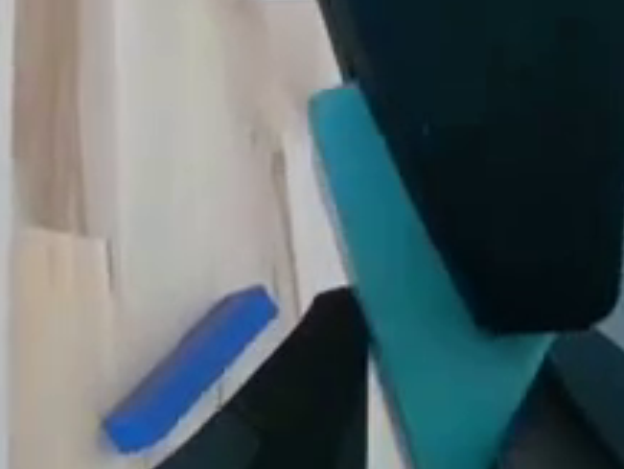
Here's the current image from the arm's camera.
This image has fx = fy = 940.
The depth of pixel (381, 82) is 8cm.
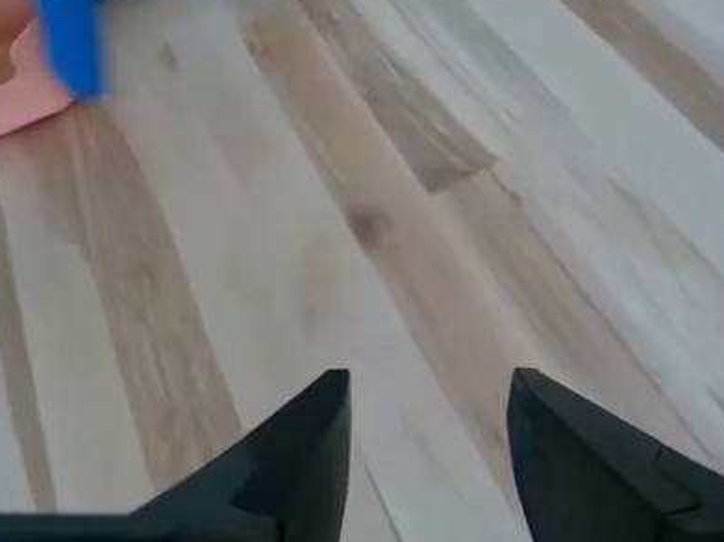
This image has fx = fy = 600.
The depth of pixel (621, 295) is 26cm.
